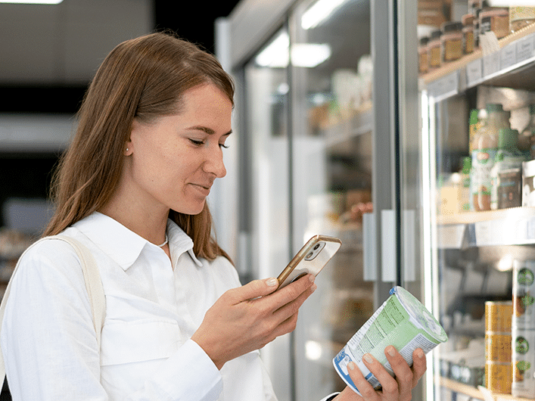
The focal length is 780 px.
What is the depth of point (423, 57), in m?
2.119
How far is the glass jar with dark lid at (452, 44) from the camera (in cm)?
202.9
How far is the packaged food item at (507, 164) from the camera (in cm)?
181.9
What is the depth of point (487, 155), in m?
1.896
